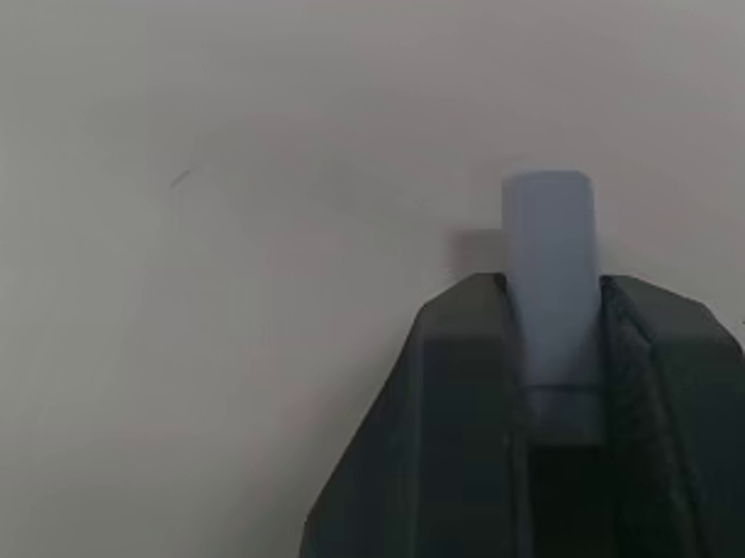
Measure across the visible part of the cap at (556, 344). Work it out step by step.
True size ≈ 2.7 cm
Edge pixels: (545, 174), (563, 444)
Size in the image = √((563 − 545)² + (444 − 174)²) = 271 px
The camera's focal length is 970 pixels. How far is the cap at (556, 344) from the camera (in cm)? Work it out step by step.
Depth = focal length × true size ÷ size in the image = 970 × 2.7 ÷ 271 = 9.7 cm
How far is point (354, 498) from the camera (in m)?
0.068
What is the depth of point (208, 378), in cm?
9.9
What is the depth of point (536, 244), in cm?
9.3
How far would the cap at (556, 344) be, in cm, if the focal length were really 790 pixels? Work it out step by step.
Depth = focal length × true size ÷ size in the image = 790 × 2.7 ÷ 271 = 7.9 cm
